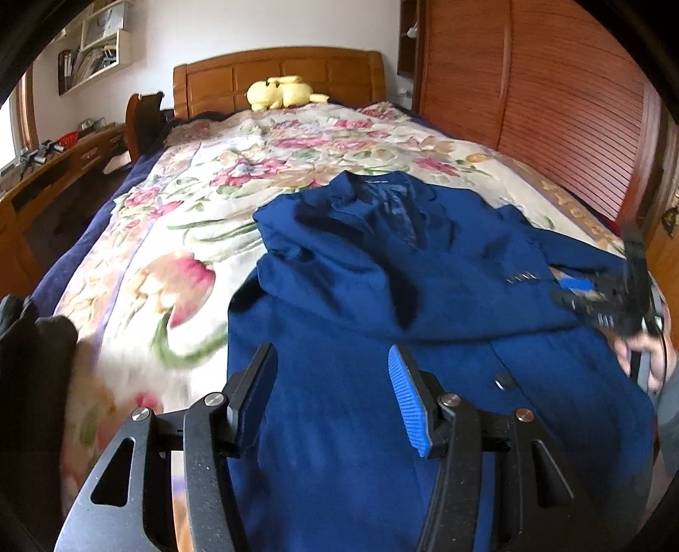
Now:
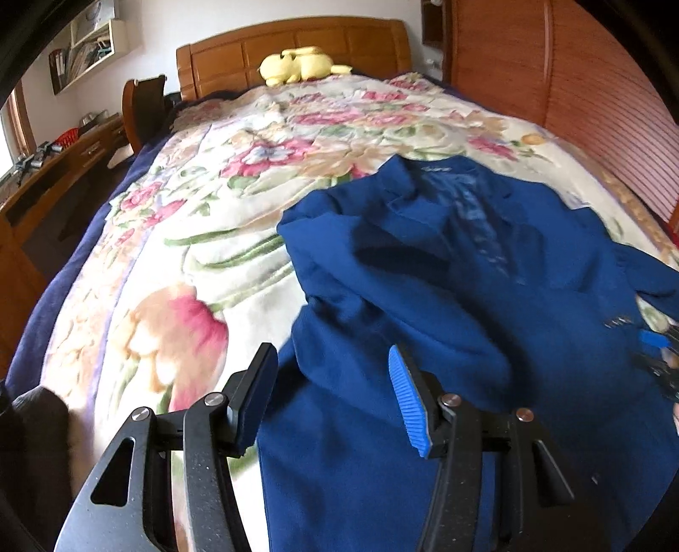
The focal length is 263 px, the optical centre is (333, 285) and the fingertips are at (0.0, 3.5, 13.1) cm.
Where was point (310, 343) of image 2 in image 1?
[266, 269]
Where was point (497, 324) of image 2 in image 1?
[396, 271]
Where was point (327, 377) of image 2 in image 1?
[276, 287]
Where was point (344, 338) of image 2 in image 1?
[288, 266]
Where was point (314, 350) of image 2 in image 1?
[269, 273]
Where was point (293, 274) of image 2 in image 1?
[261, 244]
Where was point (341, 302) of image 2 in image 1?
[289, 251]
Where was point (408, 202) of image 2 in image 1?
[348, 203]
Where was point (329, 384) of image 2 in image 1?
[277, 293]
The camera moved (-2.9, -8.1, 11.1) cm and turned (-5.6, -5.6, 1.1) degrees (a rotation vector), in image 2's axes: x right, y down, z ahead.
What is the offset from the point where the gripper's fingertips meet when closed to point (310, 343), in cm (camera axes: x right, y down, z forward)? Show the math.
Same point in image 1: (266, 269)
Lens distortion: small
Corrected for the turn = (266, 269) rotated by (5.6, 5.6, -1.1) degrees = (292, 245)
Shift in y = 245 - 343 = -98 px
Pixels from centre = 245 - 285 = -40 px
Depth = (focal length * move down - pixels from centre * move ahead) / shift = (263 * (-8.1) - (-40) * 11.1) / (-98) = (-2130.3 - (-444)) / (-98) = -1686.3 / (-98) = 17.2 cm
Right of the camera = (x - centre x) * depth / focal length = (310 - 333) * 17.2 / 263 = -1.5 cm
Down from the camera = (y - centre y) * depth / focal length = (343 - 285) * 17.2 / 263 = 3.8 cm
From the fingertips = (right, down, depth) - fingertips = (-1.5, 3.8, 17.2) - (0.0, 3.5, 13.1) = (-1.5, 0.3, 4.1) cm
If I closed now, would that point be between the fingertips? no
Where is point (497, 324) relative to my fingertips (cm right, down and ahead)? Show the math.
Same point in image 1: (396, 271)
Lens distortion: too large to triangulate
Depth by eye: about 18.2 cm
Right of the camera: about 13.3 cm
Down from the camera: about 3.1 cm
From the fingertips = (right, down, depth) - fingertips = (13.3, 3.1, 18.2) - (0.0, 3.5, 13.1) = (13.3, -0.4, 5.1) cm
If I closed now, would that point be between the fingertips? no
